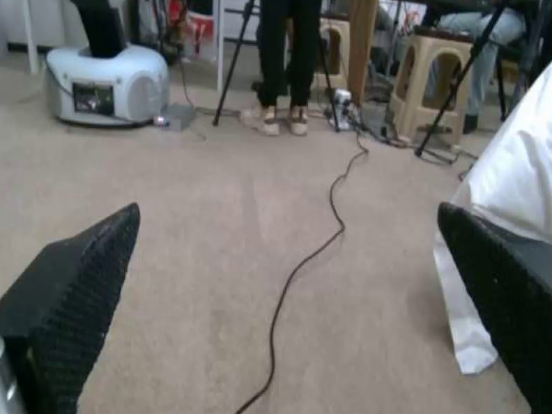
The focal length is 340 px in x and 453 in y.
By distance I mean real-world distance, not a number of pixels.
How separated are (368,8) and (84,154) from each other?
6.858 feet

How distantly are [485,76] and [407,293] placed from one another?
1811 millimetres

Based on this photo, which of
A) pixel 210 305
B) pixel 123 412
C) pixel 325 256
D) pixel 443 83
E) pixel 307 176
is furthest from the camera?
pixel 443 83

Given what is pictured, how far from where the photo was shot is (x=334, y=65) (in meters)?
2.46

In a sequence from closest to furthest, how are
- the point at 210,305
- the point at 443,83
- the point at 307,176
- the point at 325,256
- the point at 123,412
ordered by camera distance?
the point at 123,412, the point at 210,305, the point at 325,256, the point at 307,176, the point at 443,83

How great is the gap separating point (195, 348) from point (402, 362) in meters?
0.44

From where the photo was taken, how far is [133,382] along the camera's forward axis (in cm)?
60.8

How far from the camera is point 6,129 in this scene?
1403mm

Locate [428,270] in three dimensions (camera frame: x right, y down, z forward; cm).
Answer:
(45.6, 14.2, 103.0)

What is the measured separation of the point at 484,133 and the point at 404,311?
1928mm

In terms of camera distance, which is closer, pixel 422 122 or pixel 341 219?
pixel 341 219

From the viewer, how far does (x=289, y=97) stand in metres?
1.93

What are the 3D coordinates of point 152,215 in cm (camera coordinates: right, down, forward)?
(-38.6, 1.9, 104.7)

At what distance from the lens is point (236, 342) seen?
28.19 inches

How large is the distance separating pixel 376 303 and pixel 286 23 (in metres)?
1.23

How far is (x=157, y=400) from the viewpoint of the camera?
0.59 metres

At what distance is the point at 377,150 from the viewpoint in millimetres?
1832

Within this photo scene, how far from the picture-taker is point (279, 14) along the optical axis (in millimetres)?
1660

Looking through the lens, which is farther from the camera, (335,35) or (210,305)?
(335,35)

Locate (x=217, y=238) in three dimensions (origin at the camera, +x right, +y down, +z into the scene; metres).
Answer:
(-0.175, 0.070, 1.004)

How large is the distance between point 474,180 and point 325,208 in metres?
0.59

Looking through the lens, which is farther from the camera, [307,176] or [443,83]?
[443,83]

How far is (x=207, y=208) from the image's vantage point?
1.13m
